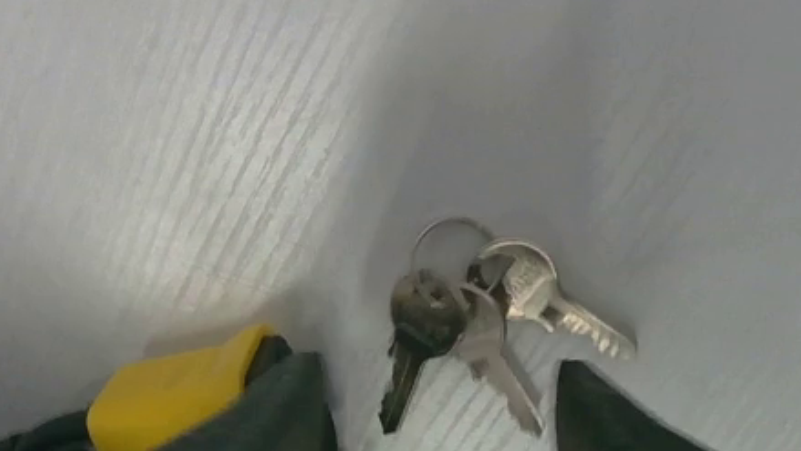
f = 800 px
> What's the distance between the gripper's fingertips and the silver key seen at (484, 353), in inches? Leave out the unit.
1
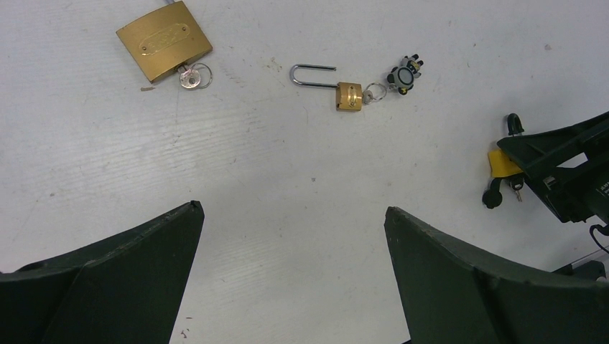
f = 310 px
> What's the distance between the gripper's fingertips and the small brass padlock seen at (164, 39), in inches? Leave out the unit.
9
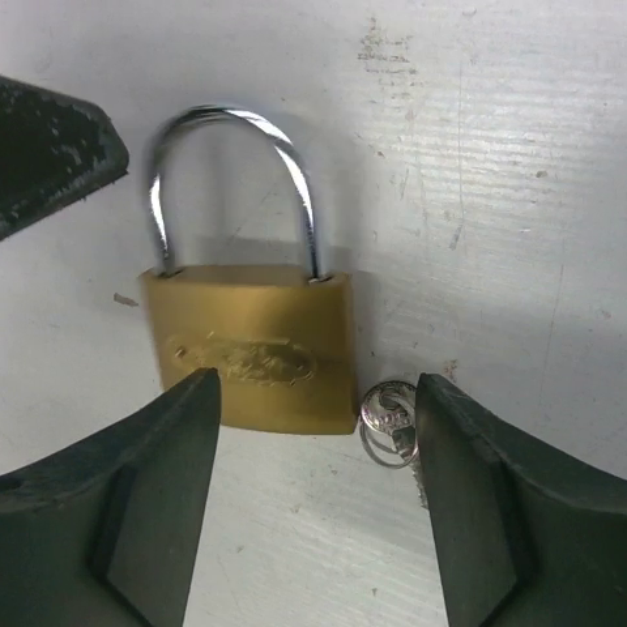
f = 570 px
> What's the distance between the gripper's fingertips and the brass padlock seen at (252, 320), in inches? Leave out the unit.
1
